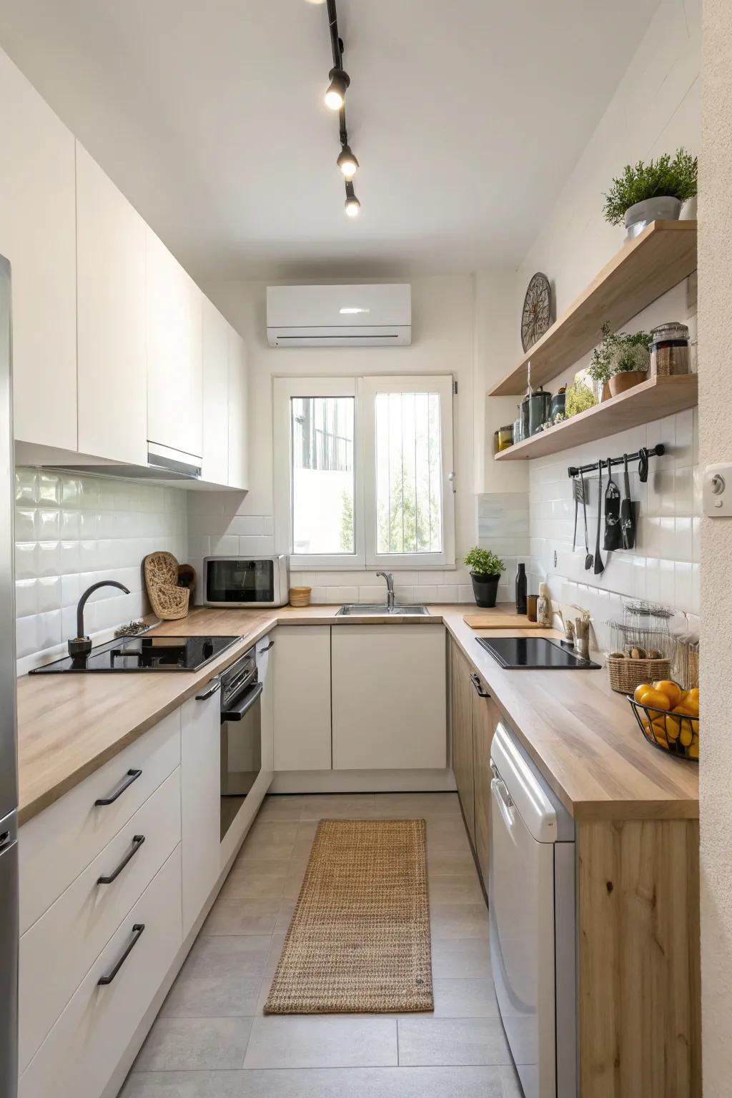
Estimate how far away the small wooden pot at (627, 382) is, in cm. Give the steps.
Edge pixels: (609, 391), (647, 372)
Physical size ≈ 10.9 cm
Apparent size = sqrt((647 - 609)^2 + (391 - 372)^2) = 42 px
Focal length ≈ 630 px
Distance from the camera = focal length * physical size / apparent size = 630 * 10.9 / 42 = 163.5 cm
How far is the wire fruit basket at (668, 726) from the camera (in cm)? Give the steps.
Edge pixels: (630, 699), (697, 761)
Physical size ≈ 19.3 cm
Apparent size = sqrt((697 - 630)^2 + (761 - 699)^2) = 91 px
Distance from the camera = focal length * physical size / apparent size = 630 * 19.3 / 91 = 133.6 cm
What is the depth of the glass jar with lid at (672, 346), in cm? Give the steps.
Edge pixels: (670, 322), (669, 376)
Physical size ≈ 12.5 cm
Apparent size = sqrt((670 - 669)^2 + (376 - 322)^2) = 54 px
Distance from the camera = focal length * physical size / apparent size = 630 * 12.5 / 54 = 145.8 cm
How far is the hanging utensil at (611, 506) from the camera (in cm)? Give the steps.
Edge pixels: (610, 462), (610, 552)
Physical size ≈ 30.9 cm
Apparent size = 552 - 462 = 90 px
Distance from the camera = focal length * physical size / apparent size = 630 * 30.9 / 90 = 216.3 cm
